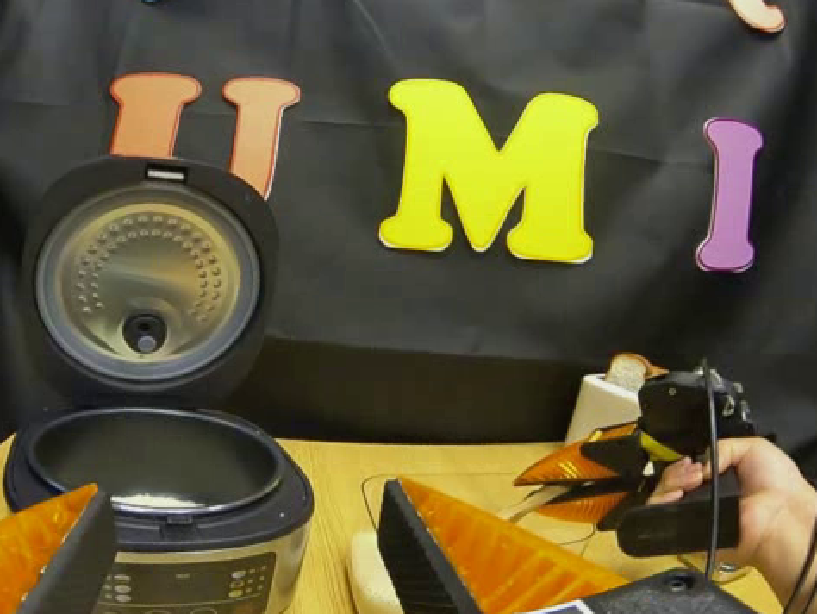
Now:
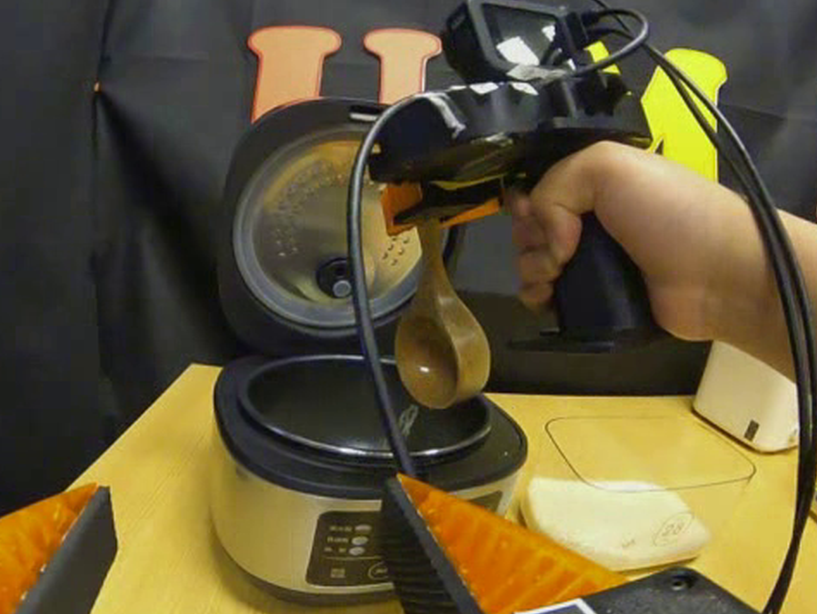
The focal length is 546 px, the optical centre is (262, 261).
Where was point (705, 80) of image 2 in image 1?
[575, 124]
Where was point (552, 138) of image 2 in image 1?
moved
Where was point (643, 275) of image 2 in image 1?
moved
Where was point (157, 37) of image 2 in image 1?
[24, 79]
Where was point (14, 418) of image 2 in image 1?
out of view
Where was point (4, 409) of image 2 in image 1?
out of view
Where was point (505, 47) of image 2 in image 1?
moved
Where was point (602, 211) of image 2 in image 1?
moved
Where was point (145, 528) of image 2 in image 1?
out of view
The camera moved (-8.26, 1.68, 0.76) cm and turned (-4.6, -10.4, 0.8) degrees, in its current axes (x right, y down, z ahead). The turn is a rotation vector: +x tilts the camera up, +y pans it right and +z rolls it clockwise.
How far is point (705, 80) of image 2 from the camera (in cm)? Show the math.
In image 1: (575, 124)
Lens distortion: too large to triangulate
Estimated depth ≈ 56.7 cm
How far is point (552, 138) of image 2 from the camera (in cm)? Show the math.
In image 1: it moved, so can't triangulate
Estimated depth ≈ 19.6 cm
